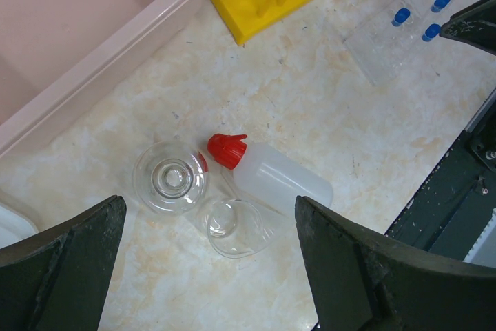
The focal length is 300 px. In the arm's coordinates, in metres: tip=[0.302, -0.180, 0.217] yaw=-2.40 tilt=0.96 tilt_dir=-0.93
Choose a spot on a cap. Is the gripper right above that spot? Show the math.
Cap: pixel (226, 148)
Going straight down, the gripper lands at: (188, 196)
Offset right in the picture ~ 0.044 m
Offset up in the picture ~ 0.051 m
Picture right, in the arm's axes = (cos(yaw), sin(yaw)) = (cos(-2.40), sin(-2.40)) = (-0.737, -0.675)
Picture up, in the arm's axes = (-sin(yaw), cos(yaw)) = (0.675, -0.737)
Move = offset right * picture right + offset up * picture up = 0.044 * (-0.737, -0.675) + 0.051 * (0.675, -0.737) = (0.002, -0.067) m
New position = tip + move = (0.302, -0.180) + (0.002, -0.067) = (0.304, -0.247) m
Distance to move = sqrt(0.002**2 + (-0.067)**2) = 0.067 m
Lined up (within 0.02 m)? 0.067 >= 0.02, so no
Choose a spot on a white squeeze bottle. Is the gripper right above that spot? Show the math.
White squeeze bottle: pixel (271, 177)
Going straight down, the gripper lands at: (188, 196)
Offset right in the picture ~ 0.093 m
Offset up in the picture ~ 0.020 m
Picture right, in the arm's axes = (cos(yaw), sin(yaw)) = (cos(-2.40), sin(-2.40)) = (-0.737, -0.675)
Picture up, in the arm's axes = (-sin(yaw), cos(yaw)) = (0.675, -0.737)
Move = offset right * picture right + offset up * picture up = 0.093 * (-0.737, -0.675) + 0.020 * (0.675, -0.737) = (-0.055, -0.078) m
New position = tip + move = (0.302, -0.180) + (-0.055, -0.078) = (0.247, -0.258) m
Distance to move = sqrt((-0.055)**2 + (-0.078)**2) = 0.095 m
Lined up (within 0.02 m)? 0.095 >= 0.02, so no
